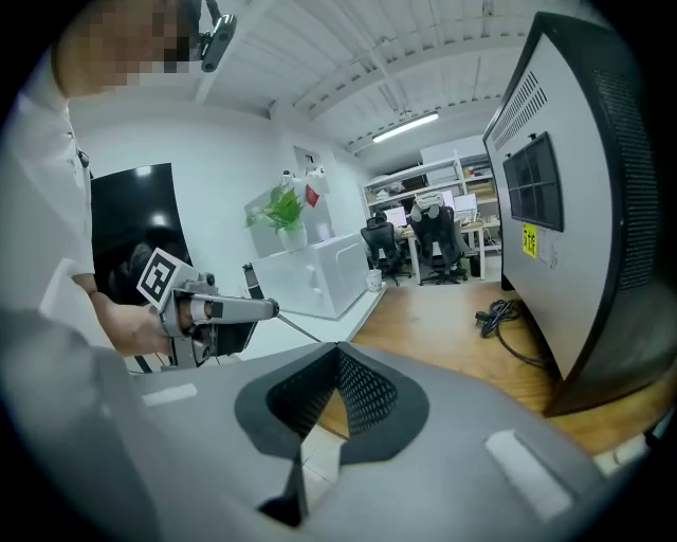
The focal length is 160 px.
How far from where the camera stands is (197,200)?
0.956 meters

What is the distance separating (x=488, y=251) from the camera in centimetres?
219.7

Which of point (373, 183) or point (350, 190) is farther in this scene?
point (373, 183)

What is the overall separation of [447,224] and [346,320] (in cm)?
151.6

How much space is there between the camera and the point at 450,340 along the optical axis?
330 millimetres

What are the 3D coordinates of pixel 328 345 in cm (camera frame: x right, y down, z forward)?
(-0.7, 5.2, 10.0)

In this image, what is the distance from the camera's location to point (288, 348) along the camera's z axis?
43.7 cm

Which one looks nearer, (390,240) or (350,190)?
(390,240)

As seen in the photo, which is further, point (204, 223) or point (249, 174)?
point (249, 174)

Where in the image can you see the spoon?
(302, 326)

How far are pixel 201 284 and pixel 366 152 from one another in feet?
13.455

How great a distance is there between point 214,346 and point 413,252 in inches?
89.75

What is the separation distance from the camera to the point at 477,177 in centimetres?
188.6

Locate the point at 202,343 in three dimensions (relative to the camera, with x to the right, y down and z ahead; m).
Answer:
(-0.180, 0.100, 0.161)

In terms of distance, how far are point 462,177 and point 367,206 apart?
5.885ft

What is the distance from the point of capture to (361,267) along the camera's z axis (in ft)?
2.175

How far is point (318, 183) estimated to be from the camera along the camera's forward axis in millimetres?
1828

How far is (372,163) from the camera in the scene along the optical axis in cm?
339.3
